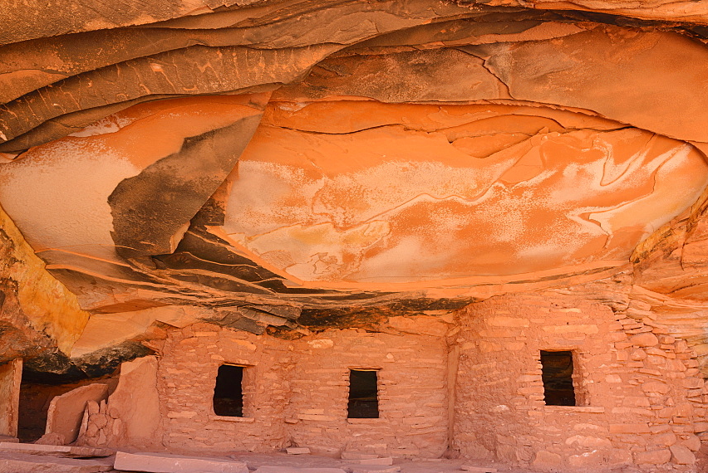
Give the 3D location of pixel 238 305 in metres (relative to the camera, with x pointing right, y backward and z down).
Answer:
(-1.28, -6.17, 0.77)

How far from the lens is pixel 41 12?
266 centimetres

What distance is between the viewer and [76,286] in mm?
5425

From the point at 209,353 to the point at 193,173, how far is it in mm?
2795

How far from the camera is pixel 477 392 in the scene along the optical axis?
569cm

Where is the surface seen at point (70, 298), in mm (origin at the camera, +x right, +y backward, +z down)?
(-2762, -5496, 606)

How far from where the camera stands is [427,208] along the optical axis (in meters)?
4.86

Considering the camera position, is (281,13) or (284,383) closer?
(281,13)

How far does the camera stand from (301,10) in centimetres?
289

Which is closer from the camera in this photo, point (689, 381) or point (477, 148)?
point (477, 148)

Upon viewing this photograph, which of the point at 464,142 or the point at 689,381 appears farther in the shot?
the point at 689,381

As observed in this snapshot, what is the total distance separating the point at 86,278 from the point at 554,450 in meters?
4.64

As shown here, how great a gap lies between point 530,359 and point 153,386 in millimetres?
3899

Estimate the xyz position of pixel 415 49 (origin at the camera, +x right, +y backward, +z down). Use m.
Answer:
(0.38, -3.39, -1.14)

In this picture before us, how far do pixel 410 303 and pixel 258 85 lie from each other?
355 centimetres

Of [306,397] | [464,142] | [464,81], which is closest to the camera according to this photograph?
[464,81]

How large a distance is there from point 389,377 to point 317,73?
158 inches

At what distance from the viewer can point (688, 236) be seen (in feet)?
16.1

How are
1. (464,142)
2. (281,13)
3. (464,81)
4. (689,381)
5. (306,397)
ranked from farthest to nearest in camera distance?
(306,397)
(689,381)
(464,142)
(464,81)
(281,13)

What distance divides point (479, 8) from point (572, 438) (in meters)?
3.86

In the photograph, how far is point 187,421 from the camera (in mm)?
5885

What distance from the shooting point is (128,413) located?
18.3 feet

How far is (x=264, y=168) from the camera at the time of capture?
434 centimetres
